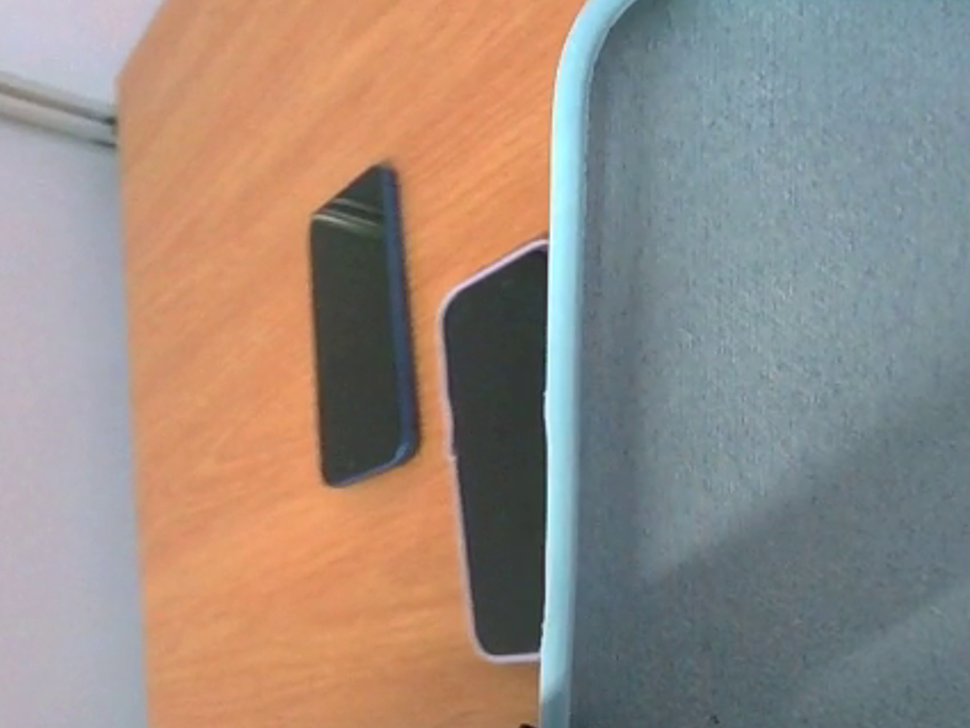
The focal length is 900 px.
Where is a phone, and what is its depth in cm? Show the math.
Pixel: (357, 256)
Edges: (354, 180), (370, 474)
Size in the image = sqrt((370 - 354)**2 + (474 - 180)**2) = 294 px
Actual size ~ 14.6 cm
Distance from the camera = focal length * actual size / size in the image = 900 * 14.6 / 294 = 44.7 cm
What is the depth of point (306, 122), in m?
0.494
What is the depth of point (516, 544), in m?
0.332
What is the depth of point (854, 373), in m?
0.090
